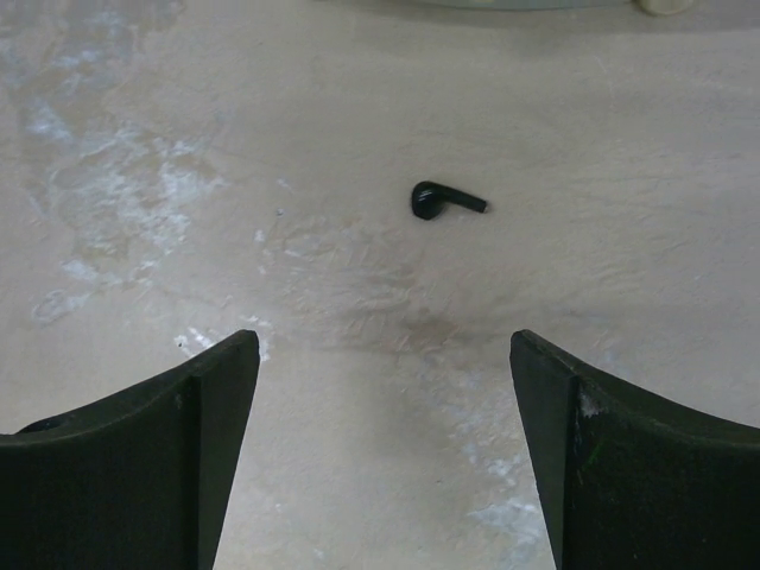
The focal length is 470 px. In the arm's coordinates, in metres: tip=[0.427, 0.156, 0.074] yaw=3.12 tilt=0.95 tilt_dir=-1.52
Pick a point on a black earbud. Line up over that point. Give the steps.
Black earbud: at (431, 196)
Going straight down, the gripper lands at: (400, 333)
Gap right in the image ≈ 0.015 m
Gap up in the image ≈ 0.058 m
Image right, in the arm's axes = (cos(yaw), sin(yaw)) = (cos(3.12), sin(3.12)) = (-1.000, 0.022)
Image up, in the arm's axes = (-sin(yaw), cos(yaw)) = (-0.022, -1.000)
Move = gap right · image right + gap up · image up = 0.015 · (-1.000, 0.022) + 0.058 · (-0.022, -1.000) = (-0.016, -0.058) m
New position = tip + move = (0.427, 0.156) + (-0.016, -0.058) = (0.411, 0.098) m
Length of the move = √((-0.016)² + (-0.058)²) = 0.060 m
Lined up to begin with (within 0.02 m)? 0.060 ≥ 0.02, so no
